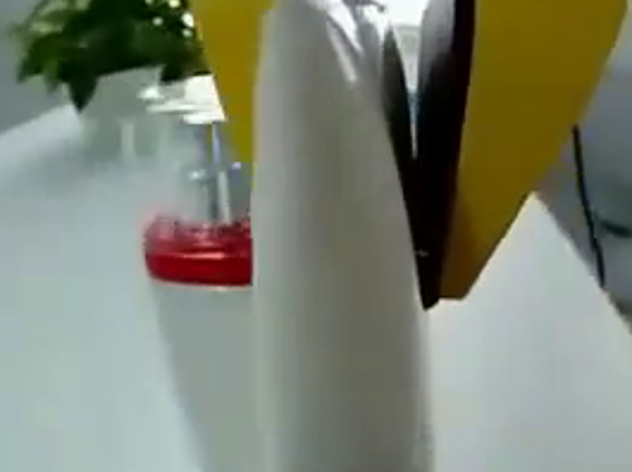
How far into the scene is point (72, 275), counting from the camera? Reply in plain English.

From where the picture was taken, point (72, 275) is about 39.8 centimeters away.

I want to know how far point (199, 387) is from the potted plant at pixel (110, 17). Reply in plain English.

The distance separating point (199, 387) and the potted plant at pixel (110, 17) is roughly 77.3 centimeters.

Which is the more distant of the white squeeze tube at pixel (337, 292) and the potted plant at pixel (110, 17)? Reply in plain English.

Checking the white squeeze tube at pixel (337, 292) against the potted plant at pixel (110, 17), the farther from the camera turns out to be the potted plant.

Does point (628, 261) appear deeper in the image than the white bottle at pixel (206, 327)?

Yes.

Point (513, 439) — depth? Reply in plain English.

The distance from the camera to point (513, 439) is 22.4 centimeters.

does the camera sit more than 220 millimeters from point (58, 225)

Yes.

